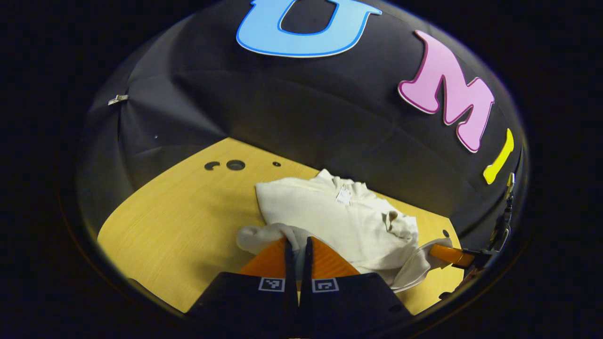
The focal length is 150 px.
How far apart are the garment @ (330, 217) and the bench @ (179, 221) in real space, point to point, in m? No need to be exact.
0.31
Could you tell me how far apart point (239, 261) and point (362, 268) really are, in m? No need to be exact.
0.23
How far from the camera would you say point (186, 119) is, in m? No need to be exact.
0.41
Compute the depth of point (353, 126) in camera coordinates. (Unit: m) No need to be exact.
0.34
